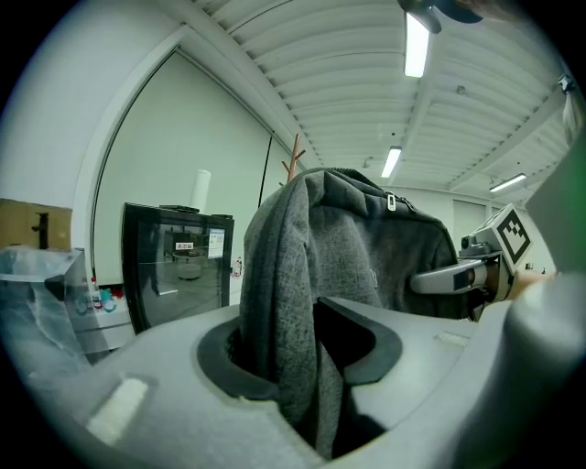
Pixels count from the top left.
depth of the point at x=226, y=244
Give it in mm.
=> 516 millimeters from the camera.
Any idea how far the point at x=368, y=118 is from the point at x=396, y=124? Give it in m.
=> About 0.455 meters apart.
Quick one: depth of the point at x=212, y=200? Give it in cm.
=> Its depth is about 128.0 centimeters.
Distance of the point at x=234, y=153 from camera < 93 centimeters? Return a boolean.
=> false
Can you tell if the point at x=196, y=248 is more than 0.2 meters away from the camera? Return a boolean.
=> true
